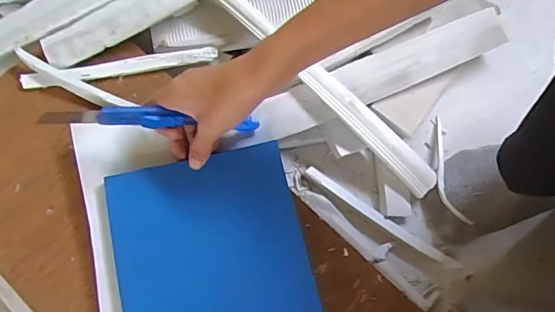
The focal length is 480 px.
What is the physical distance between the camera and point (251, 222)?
0.424 meters

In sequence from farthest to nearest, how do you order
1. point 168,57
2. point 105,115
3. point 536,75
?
point 536,75 > point 168,57 > point 105,115

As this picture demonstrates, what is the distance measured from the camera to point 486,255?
1.581 ft

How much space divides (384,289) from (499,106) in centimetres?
25.2

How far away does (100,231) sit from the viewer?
405mm

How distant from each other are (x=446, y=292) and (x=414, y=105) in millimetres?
191

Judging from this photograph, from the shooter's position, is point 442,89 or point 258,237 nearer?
point 258,237

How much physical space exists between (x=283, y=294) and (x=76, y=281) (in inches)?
6.86

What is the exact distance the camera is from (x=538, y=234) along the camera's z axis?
0.487m

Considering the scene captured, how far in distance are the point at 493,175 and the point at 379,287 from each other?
171 millimetres

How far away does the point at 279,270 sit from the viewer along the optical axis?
0.418m

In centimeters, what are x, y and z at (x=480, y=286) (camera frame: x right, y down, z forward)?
(19.9, 12.8, 46.9)

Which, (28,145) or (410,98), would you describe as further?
(410,98)

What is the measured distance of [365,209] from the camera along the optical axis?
0.487 meters

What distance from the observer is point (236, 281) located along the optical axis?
0.411 meters

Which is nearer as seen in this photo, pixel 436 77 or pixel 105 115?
pixel 105 115

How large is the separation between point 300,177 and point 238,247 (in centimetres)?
11.9

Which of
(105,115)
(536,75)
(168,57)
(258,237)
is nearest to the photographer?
(105,115)

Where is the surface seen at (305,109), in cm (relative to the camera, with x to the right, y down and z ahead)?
(2.8, -4.6, 47.8)

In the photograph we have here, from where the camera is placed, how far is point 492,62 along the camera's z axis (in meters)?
0.523

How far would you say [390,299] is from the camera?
41.6cm

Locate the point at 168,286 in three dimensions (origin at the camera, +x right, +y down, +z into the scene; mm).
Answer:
(-90, 109, 403)

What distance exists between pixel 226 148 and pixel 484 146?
0.902 ft
